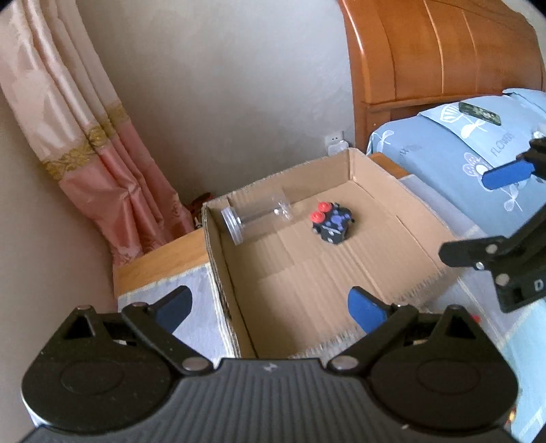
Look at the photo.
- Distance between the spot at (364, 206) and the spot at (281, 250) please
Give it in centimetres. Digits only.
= 14.5
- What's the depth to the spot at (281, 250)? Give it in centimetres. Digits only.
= 34.1
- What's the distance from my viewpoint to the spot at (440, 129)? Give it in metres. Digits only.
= 0.652
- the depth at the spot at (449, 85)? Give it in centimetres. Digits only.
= 67.5
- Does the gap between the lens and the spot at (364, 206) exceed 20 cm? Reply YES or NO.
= YES
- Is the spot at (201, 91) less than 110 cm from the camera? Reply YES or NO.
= YES
